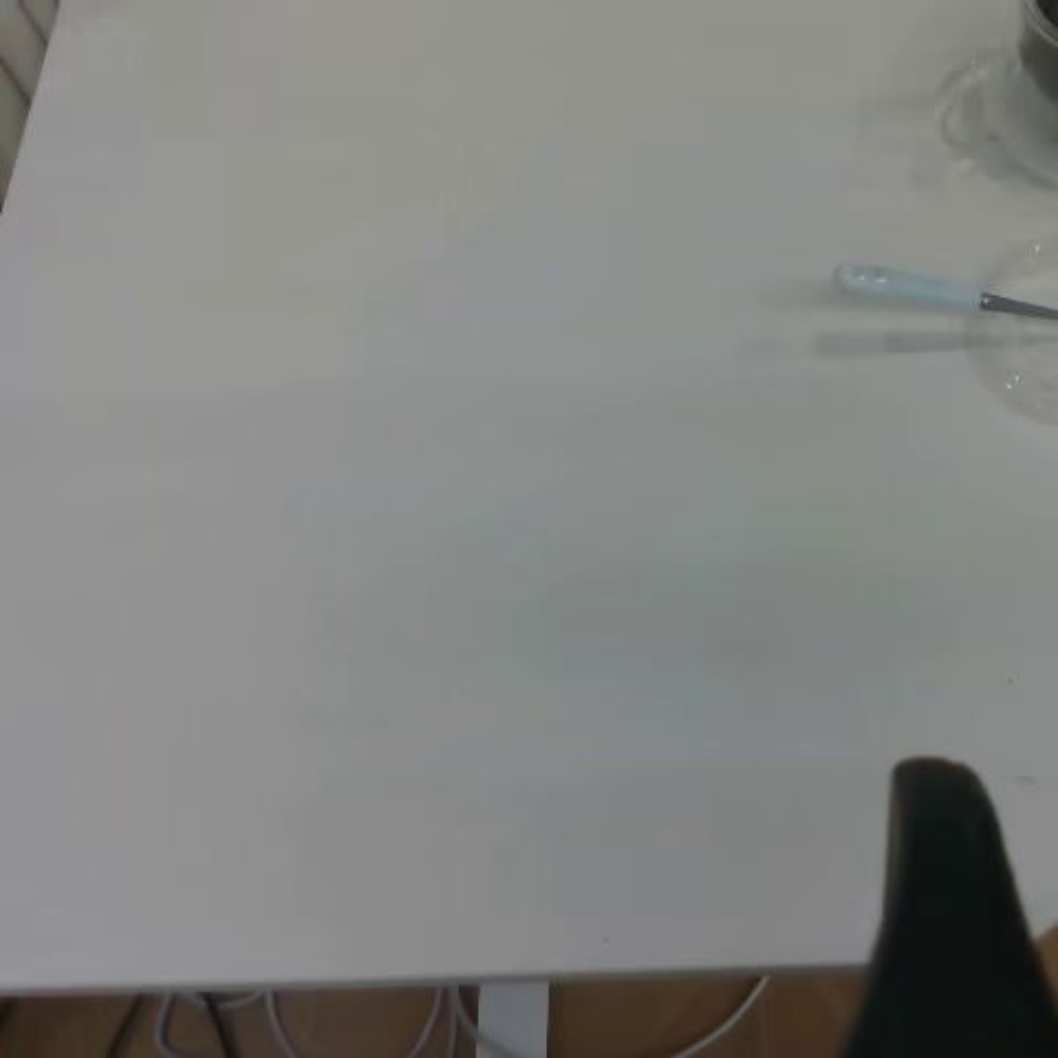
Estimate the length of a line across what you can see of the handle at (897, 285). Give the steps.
True span ≈ 6.1 cm
Edges: (833, 275), (981, 299)
Span in pixels = sqrt((981 - 833)^2 + (299 - 275)^2) = 150 px
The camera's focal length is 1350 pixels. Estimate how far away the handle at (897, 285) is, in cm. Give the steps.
Distance from the camera = focal length * true span / span in pixels = 1350 * 6.1 / 150 = 54.9 cm
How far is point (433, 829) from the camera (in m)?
0.468
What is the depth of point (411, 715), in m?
0.486
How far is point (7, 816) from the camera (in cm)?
47.3
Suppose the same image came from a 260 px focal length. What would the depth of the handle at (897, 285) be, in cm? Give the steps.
Distance from the camera = focal length * true span / span in pixels = 260 * 6.1 / 150 = 10.6 cm
